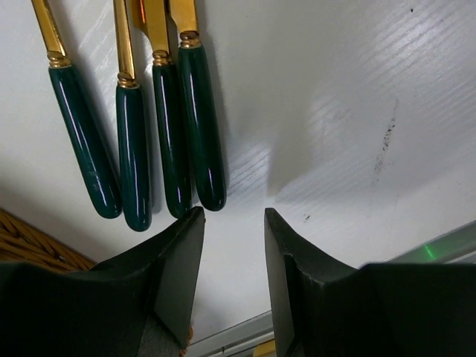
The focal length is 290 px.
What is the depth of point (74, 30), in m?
0.113
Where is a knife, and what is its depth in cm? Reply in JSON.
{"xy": [79, 115], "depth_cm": 12.6}
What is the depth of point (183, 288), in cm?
10.1
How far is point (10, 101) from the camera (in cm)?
13.4
